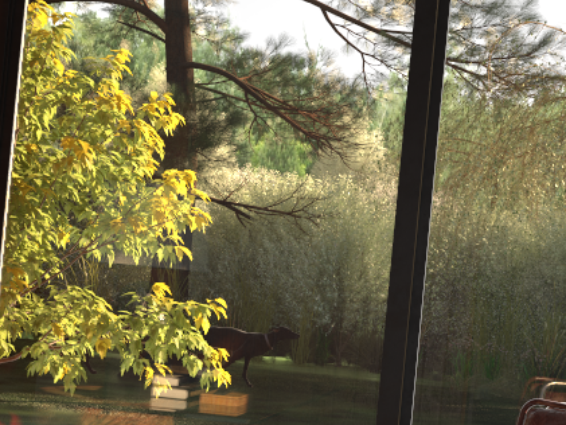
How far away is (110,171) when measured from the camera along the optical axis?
119 inches

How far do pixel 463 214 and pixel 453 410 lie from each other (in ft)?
1.57

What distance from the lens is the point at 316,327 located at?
290 centimetres

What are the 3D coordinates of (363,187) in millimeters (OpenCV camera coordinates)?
(196, -60, 2901)

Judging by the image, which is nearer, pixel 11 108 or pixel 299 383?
pixel 299 383

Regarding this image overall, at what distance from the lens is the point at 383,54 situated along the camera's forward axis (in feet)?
9.57

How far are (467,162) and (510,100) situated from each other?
0.18 m

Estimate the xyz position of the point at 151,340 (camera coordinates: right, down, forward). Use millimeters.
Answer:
(-322, 318, 2978)

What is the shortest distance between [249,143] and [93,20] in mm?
504

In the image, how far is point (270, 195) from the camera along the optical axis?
2.95 metres

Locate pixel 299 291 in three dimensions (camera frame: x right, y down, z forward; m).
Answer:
(0.04, 0.19, 2.91)

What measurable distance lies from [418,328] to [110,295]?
2.52 ft

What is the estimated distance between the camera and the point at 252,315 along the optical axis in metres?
2.93

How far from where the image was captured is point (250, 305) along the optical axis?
2933mm

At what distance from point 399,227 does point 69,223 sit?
828 millimetres

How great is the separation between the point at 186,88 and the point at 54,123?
346mm

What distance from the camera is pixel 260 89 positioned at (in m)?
2.97

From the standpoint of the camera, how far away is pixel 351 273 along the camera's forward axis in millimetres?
2889

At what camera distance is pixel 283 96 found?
296 cm
